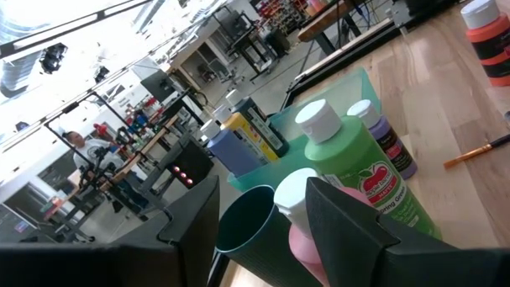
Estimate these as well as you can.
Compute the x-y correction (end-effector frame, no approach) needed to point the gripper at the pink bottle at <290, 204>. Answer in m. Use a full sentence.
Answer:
Getting the TCP in line with the pink bottle at <290, 204> takes 0.011 meters to the right and 0.013 meters down.
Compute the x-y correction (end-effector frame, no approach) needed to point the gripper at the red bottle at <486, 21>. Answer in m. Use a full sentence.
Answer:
Getting the TCP in line with the red bottle at <486, 21> takes 0.242 meters to the right and 0.081 meters up.
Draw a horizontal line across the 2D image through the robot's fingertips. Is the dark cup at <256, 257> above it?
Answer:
No.
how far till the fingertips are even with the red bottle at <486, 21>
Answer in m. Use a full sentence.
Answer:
The forward offset of the red bottle at <486, 21> from the gripper's fingertips along the tool axis is 0.212 meters.
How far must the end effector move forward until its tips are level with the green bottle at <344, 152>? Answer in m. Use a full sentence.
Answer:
The approach-axis offset between the TCP and the green bottle at <344, 152> is 0.077 meters.
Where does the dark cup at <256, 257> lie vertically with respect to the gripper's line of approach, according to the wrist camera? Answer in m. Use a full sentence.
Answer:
The up/down offset of the dark cup at <256, 257> from the tool axis, in the gripper frame, is 0.118 meters down.
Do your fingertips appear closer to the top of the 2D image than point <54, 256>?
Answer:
Yes.
